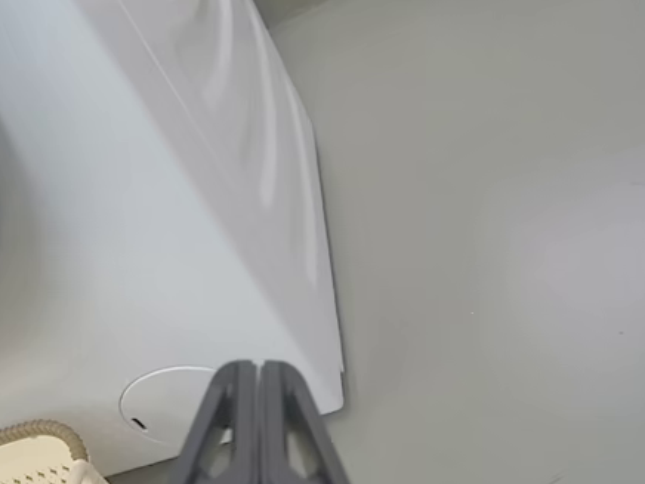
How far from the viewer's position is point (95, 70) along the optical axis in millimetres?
335

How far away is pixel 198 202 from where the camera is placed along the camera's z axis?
1.283 feet

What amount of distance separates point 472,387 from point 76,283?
286mm

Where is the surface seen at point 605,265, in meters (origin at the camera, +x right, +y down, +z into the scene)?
(0.207, 0.018, 0.553)

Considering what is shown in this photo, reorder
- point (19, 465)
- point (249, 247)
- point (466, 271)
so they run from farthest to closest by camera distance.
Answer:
point (466, 271) > point (19, 465) > point (249, 247)

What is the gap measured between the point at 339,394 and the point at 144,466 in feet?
0.57

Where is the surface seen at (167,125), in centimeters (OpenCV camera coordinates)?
(-8.1, -6.1, 37.2)

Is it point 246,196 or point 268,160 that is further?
point 268,160

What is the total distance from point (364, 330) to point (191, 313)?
0.19 m

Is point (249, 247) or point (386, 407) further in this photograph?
point (386, 407)

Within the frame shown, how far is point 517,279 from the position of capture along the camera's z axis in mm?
579

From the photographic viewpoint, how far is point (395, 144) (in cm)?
76.0

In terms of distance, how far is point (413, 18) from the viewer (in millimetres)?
925

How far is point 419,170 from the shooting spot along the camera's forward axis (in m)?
0.72

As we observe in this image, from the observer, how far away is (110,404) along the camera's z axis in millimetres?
506

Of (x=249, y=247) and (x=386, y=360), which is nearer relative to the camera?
(x=249, y=247)

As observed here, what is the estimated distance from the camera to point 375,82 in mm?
851

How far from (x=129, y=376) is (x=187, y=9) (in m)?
0.25

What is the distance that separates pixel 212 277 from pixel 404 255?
0.26m

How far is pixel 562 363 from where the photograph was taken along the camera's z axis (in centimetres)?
51.1

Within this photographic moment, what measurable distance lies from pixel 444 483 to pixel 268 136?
0.29 meters

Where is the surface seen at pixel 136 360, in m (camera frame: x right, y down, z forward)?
(-0.126, 0.081, 0.477)

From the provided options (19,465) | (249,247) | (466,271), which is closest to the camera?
(249,247)
